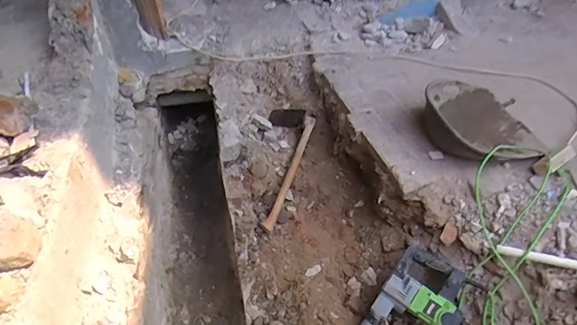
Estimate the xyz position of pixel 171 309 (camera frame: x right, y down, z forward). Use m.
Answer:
(-0.443, 0.553, 1.481)

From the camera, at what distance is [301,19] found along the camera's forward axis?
2.172m

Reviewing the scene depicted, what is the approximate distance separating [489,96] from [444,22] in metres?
0.743

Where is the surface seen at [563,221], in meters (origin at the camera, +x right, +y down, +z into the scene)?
(0.859, 0.185, 1.229)

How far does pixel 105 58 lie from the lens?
5.430 feet

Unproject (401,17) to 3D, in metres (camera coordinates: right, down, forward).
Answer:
(0.613, -0.782, 2.122)

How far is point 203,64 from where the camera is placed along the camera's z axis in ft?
6.458

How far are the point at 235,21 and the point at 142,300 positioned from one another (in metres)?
1.608

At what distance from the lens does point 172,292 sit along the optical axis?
1551mm

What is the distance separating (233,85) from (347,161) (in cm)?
69.6

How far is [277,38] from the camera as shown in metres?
2.088

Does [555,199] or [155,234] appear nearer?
[555,199]

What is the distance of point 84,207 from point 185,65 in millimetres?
1040

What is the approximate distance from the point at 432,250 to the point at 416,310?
257 millimetres

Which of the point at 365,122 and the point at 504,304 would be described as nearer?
the point at 504,304

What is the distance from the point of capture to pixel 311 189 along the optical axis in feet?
5.489

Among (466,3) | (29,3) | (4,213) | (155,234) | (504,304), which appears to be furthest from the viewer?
(466,3)

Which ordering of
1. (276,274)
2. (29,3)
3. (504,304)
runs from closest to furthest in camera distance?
1. (504,304)
2. (276,274)
3. (29,3)

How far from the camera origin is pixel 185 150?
86.27 inches

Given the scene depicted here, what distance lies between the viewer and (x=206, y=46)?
77.00 inches

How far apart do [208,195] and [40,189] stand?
40.71 inches

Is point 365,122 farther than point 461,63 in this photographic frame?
No

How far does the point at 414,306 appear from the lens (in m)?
1.233
